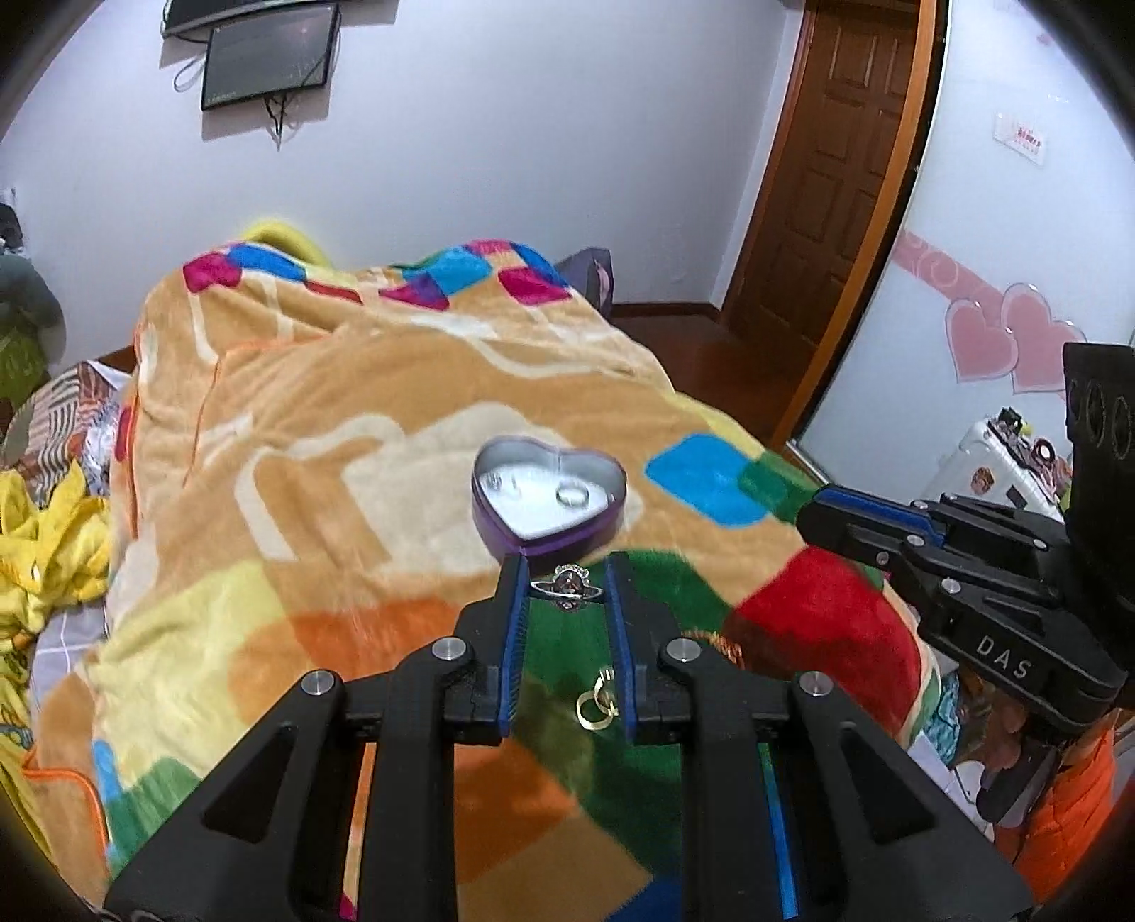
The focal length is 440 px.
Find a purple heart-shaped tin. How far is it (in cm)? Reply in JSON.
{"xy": [550, 490], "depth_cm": 28.6}
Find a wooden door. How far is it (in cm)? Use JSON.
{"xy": [838, 171], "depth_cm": 128.3}
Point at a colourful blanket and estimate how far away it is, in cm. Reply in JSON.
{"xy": [320, 426], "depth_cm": 30.3}
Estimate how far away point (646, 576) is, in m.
0.252
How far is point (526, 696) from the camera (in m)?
0.189
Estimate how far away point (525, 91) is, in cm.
106.3
